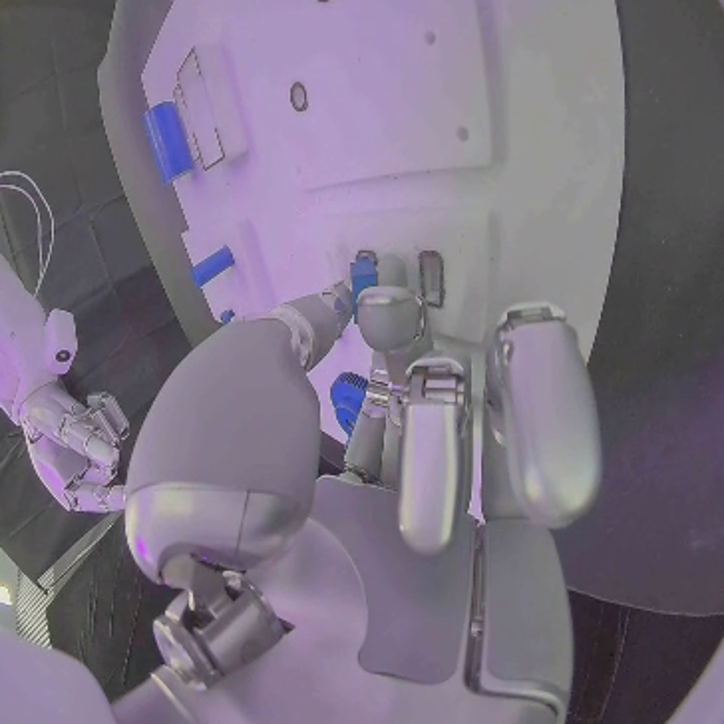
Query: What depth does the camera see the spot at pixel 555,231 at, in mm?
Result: 84 mm
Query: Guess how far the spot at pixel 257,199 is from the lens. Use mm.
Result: 172 mm
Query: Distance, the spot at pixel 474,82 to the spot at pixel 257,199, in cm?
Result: 15.8 cm
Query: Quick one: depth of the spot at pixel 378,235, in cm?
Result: 12.6 cm
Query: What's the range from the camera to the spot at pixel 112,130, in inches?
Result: 11.6 in
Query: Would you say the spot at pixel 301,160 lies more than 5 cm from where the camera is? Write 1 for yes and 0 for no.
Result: 1
